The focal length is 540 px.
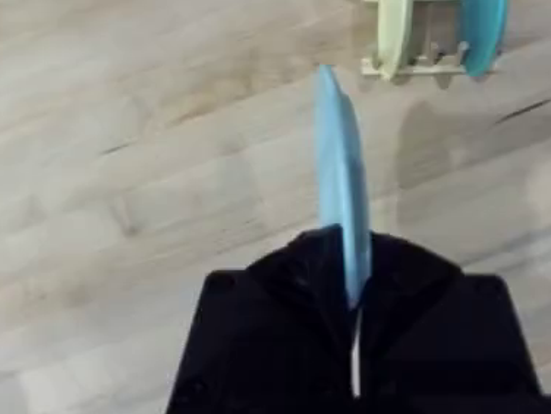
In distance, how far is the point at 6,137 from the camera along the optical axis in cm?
59.2

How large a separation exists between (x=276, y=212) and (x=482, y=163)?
20.4 centimetres

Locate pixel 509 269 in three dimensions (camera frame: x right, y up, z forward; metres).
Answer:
(0.220, -0.059, 0.482)

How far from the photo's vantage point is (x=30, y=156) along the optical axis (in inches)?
23.09

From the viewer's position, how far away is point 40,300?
0.58 metres

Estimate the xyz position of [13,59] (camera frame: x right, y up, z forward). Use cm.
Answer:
(-26.4, 15.1, 59.0)

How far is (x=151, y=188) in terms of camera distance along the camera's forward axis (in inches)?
21.98

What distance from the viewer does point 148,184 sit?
559 millimetres

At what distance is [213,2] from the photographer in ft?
1.78

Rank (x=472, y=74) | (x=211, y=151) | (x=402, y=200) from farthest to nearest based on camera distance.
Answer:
(x=211, y=151) → (x=402, y=200) → (x=472, y=74)

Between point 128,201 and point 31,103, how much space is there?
14.4cm

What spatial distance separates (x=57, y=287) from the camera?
58.1cm

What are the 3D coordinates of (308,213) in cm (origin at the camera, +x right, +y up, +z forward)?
(3.3, -0.6, 52.3)

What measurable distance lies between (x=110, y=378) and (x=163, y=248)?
14.2 cm

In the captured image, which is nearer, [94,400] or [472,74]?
[472,74]

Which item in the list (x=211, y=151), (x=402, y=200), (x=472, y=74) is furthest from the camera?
(x=211, y=151)

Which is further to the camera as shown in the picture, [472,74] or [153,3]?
[153,3]

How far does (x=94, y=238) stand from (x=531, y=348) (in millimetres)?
442

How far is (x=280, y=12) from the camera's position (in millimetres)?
529

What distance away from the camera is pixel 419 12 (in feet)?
1.63

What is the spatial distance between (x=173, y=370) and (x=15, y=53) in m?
0.36

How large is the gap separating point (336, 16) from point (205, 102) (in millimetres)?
153
